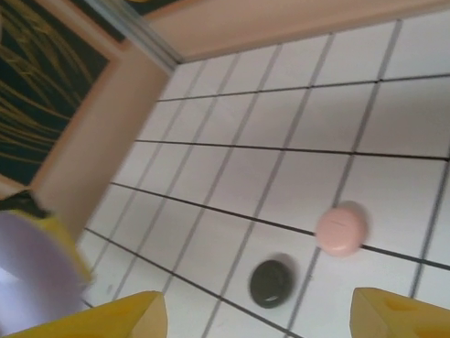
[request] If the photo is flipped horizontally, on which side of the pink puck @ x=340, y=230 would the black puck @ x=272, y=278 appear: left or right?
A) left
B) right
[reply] B) right
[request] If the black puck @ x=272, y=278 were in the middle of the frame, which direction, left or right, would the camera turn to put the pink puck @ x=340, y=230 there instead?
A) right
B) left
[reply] A) right
